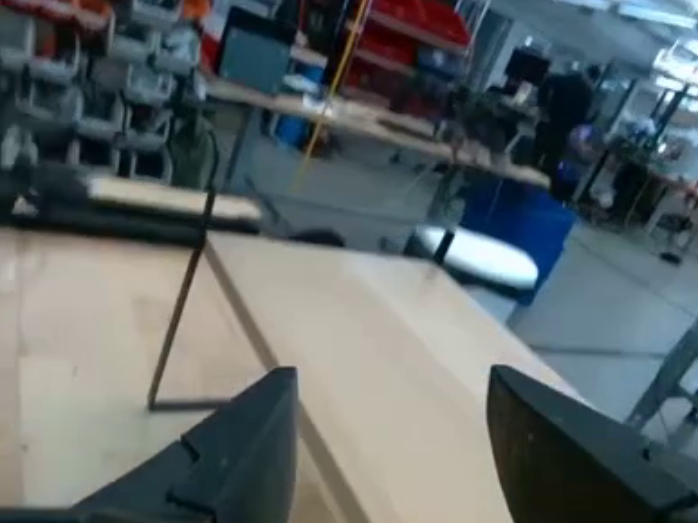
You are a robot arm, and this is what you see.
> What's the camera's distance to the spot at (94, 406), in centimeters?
40.4
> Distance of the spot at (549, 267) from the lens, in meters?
3.190
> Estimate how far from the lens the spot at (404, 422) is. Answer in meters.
0.265
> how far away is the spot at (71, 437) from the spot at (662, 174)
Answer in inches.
211.2
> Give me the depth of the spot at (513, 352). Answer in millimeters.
379
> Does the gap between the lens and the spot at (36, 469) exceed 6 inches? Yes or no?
Yes.
